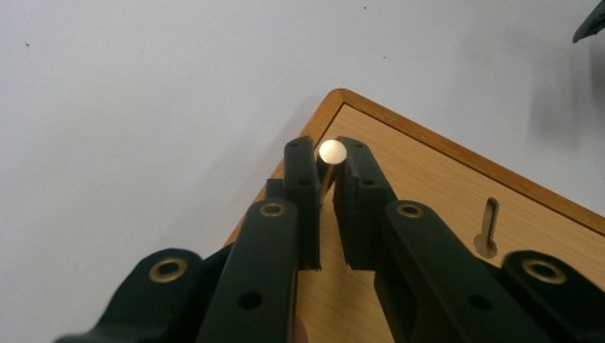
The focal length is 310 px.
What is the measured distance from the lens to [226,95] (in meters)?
0.166

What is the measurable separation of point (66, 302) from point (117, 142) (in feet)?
0.226

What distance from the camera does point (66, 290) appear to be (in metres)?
0.111

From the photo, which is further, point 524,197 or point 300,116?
point 300,116

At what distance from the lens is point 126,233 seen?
0.407 ft

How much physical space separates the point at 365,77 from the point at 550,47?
0.162 metres

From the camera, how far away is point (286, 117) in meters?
0.164

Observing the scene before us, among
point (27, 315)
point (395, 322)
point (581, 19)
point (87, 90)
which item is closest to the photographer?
point (395, 322)

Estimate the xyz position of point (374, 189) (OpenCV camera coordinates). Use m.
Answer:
(0.018, 0.004, 0.079)

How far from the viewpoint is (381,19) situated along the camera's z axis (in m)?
0.220

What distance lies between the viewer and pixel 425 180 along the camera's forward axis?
0.130 metres

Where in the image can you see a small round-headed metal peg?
(331, 152)

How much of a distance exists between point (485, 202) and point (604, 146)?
129 millimetres

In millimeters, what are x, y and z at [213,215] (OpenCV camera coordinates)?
(-39, 19, 134)

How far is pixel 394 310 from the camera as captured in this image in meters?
0.072

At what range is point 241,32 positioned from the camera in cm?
19.1

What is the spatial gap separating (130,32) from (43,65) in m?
0.047

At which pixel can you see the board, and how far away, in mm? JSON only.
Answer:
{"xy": [441, 186], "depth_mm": 131}

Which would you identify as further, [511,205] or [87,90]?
[87,90]
